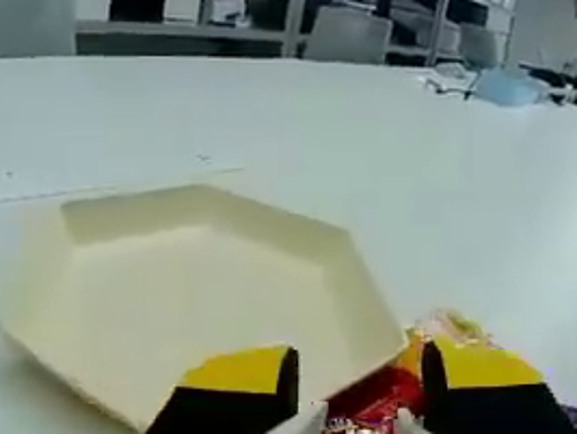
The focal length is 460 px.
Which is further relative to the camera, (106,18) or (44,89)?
(106,18)

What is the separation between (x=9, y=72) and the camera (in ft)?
2.147

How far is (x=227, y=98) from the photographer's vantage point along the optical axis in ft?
2.307

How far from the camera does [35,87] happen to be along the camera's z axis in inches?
23.72

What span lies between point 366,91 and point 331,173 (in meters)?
0.528

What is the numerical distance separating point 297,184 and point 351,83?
0.635 m

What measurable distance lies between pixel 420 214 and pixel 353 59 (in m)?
2.227

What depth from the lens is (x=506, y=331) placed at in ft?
0.876

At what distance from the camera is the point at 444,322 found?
245 millimetres

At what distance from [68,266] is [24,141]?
247mm

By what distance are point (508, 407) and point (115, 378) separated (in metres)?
0.175

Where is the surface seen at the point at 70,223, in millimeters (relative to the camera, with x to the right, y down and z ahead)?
(-140, 8, 269)

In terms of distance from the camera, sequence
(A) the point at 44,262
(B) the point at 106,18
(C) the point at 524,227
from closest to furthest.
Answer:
(A) the point at 44,262 → (C) the point at 524,227 → (B) the point at 106,18

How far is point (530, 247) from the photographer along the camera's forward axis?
1.241ft

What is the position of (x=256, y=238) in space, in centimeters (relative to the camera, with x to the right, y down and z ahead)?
(-2.2, 1.5, 31.6)

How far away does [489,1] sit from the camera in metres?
3.523

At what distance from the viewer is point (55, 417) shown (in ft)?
0.559

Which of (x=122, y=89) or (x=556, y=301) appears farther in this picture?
(x=122, y=89)

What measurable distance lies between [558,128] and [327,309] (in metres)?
0.977

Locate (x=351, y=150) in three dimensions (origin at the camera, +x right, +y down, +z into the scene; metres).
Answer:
(0.078, -0.083, 0.563)

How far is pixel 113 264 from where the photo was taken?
0.881 feet

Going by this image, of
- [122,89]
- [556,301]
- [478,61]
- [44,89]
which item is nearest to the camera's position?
[556,301]
